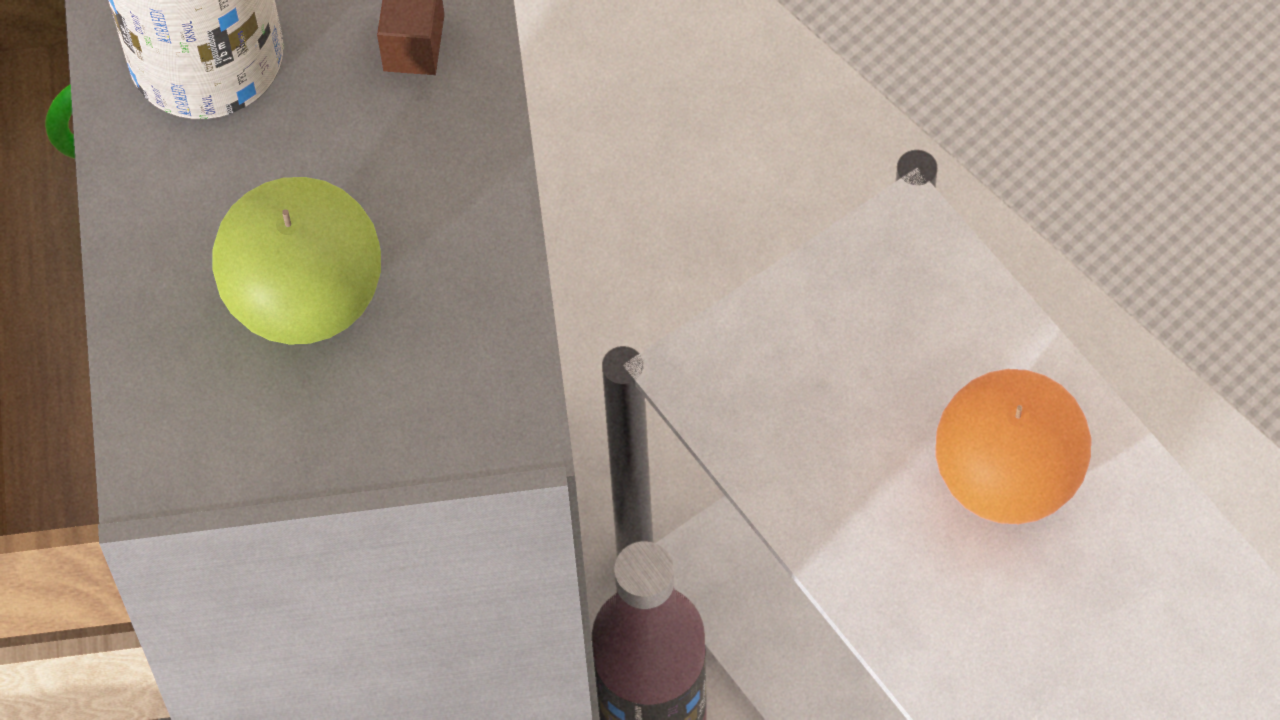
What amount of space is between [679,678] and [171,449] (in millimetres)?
508

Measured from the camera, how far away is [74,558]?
148.2cm

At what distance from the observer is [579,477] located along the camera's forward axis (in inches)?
82.75

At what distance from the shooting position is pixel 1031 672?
176.5cm

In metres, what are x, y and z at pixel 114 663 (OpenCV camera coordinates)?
(-0.231, 0.134, 1.590)

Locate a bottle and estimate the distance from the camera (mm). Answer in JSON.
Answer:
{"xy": [649, 643], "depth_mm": 1872}

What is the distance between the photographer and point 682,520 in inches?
82.23

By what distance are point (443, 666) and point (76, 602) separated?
17.3 cm

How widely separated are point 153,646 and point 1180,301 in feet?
4.802

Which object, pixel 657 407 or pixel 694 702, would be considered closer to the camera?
pixel 657 407

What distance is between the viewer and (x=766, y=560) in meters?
2.069

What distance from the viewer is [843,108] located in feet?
7.232

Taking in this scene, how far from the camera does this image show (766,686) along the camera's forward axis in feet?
6.678

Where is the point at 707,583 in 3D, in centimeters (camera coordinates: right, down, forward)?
(3.9, 12.8, 206.3)

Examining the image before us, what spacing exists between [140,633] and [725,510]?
2.021ft

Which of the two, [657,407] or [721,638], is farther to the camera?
[721,638]

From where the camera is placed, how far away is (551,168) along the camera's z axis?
2.191 metres

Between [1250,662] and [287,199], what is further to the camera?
[1250,662]
